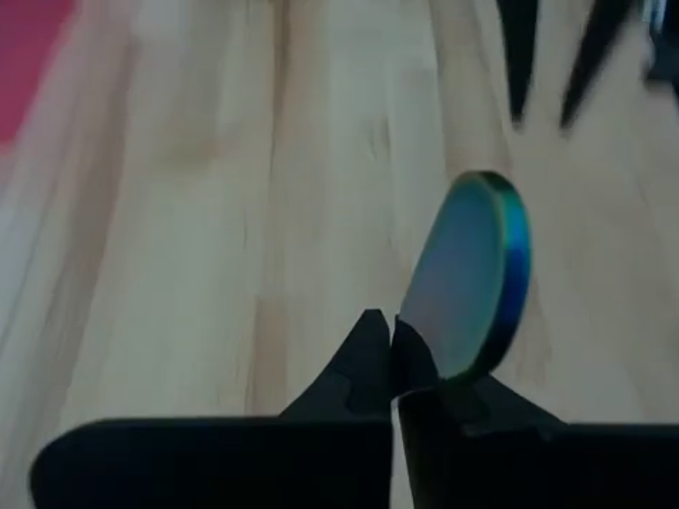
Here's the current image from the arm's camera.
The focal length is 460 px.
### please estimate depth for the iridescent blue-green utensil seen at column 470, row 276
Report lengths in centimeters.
7.3 centimeters

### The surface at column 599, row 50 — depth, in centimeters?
13.9 centimeters

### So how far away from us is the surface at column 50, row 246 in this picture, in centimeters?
32.9 centimeters

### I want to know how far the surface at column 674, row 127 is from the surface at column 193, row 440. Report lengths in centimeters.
45.5 centimeters

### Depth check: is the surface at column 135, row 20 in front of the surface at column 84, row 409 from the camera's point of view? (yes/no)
no

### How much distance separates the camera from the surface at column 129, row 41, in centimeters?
43.0 centimeters

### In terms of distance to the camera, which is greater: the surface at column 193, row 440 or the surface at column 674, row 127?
the surface at column 674, row 127

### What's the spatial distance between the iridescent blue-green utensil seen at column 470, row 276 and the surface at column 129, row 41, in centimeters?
46.3 centimeters

